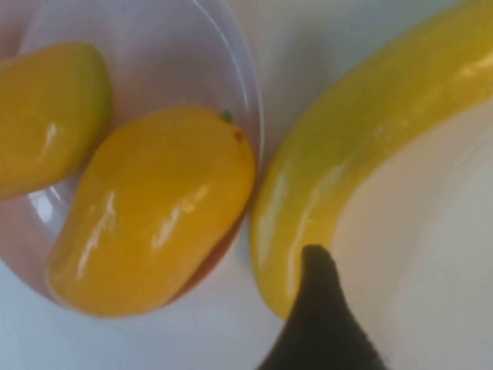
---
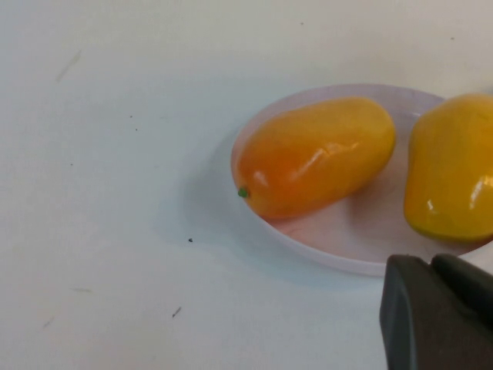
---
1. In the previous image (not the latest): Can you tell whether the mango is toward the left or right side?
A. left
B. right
A
